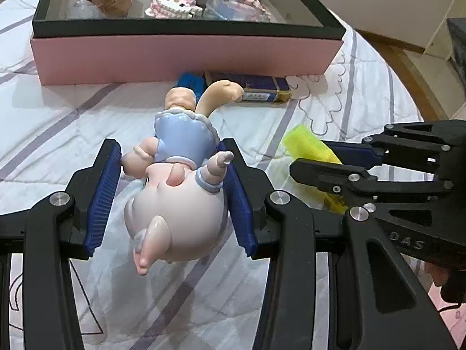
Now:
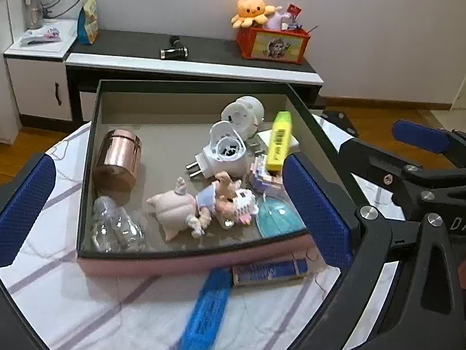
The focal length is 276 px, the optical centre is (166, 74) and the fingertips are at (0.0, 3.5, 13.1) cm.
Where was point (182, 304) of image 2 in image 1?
[146, 111]
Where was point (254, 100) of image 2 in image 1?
out of view
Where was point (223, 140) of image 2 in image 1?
out of view
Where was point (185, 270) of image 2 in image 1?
[151, 75]
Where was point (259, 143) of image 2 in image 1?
out of view
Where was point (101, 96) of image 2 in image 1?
out of view
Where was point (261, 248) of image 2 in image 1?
[237, 42]
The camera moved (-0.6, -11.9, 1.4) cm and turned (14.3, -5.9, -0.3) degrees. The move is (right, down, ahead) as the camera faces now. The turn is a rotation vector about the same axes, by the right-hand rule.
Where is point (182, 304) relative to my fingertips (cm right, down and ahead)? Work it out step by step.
In image 1: (146, 111)
Lens distortion: too large to triangulate
Depth by eye ~ 17.2 cm
Right of the camera ~ 1.3 cm
Down from the camera ~ 19.4 cm
Offset = (right, down, depth) - fingertips = (1.3, 19.4, 17.2) - (0.0, 3.5, 13.1) = (1.3, 15.9, 4.1) cm
Between the fingers? no
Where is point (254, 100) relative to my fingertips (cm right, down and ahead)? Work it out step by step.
In image 1: out of view, so can't triangulate
Depth by eye ~ 36.2 cm
Right of the camera ~ 12.0 cm
Down from the camera ~ 3.5 cm
Offset = (right, down, depth) - fingertips = (12.0, 3.5, 36.2) - (0.0, 3.5, 13.1) = (12.0, 0.0, 23.1) cm
Between the fingers? no
